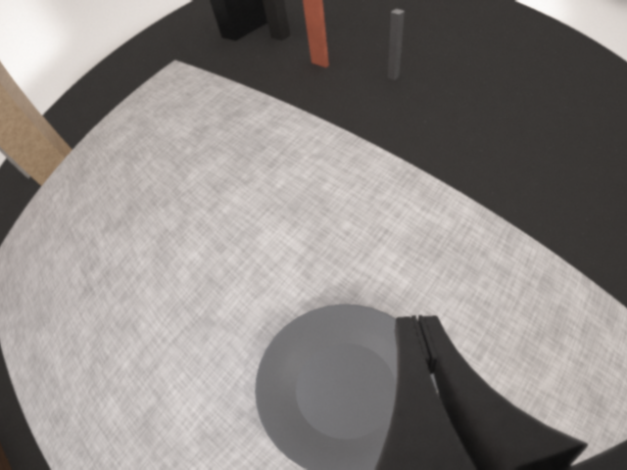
- Who is nearer to the camera, the spot at pixel (188, 371) or the spot at pixel (522, 398)?
- the spot at pixel (522, 398)
- What's the camera depth reading for the plate near (330, 387) (m)?
- 0.297 metres
- Let me know the depth of the spot at pixel (561, 390). [m]
- 0.244 metres
- Depth estimate for the spot at pixel (123, 415), please. [m]
- 0.307 metres
- Who is nearer to the camera, the spot at pixel (300, 120) or the spot at pixel (244, 432)?
- the spot at pixel (244, 432)
- How far does the spot at pixel (122, 467) sit from the plate near (330, 387) (m)?
- 0.320 metres
- Find the depth of the spot at pixel (122, 467). [m]
- 0.273 metres
